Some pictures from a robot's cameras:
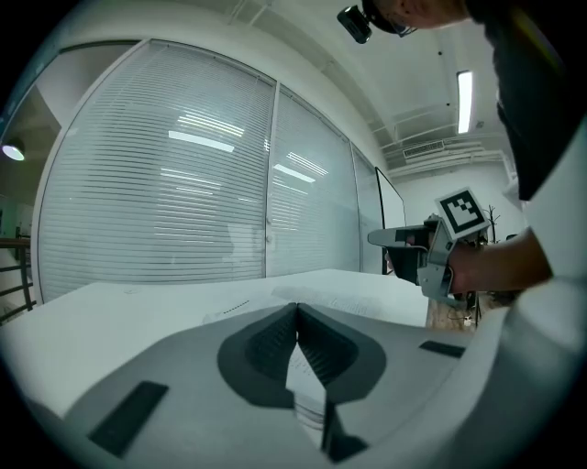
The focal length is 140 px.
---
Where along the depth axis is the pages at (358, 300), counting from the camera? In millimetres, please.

353 mm

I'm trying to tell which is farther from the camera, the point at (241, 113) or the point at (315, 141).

the point at (315, 141)

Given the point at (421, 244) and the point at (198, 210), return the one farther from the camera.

the point at (198, 210)

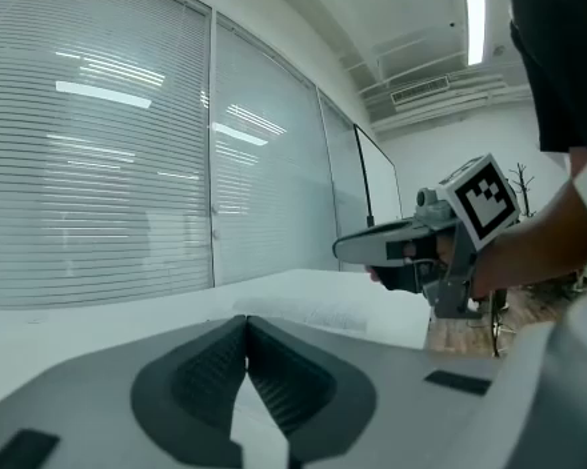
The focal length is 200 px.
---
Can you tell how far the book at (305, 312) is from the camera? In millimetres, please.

455 mm

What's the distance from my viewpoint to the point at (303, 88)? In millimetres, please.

1382 mm

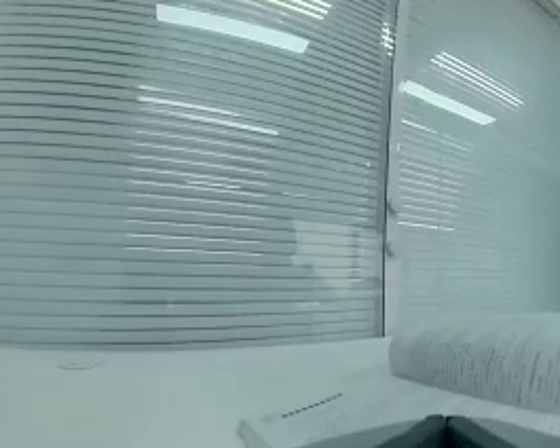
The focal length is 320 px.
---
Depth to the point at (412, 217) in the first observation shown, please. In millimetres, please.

2493 mm

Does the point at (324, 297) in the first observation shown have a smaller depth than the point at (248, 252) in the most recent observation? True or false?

true

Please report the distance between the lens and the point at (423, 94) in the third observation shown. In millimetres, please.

744 mm

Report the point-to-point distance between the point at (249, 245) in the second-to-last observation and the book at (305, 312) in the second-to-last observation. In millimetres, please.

455 mm

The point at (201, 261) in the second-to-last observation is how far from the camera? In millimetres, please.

652 mm

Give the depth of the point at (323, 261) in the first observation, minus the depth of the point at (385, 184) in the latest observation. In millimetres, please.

274 mm

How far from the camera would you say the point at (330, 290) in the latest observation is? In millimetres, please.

642 mm

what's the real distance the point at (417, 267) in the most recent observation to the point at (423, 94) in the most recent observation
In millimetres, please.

451 mm

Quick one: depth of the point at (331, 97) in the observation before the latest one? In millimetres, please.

1782 mm

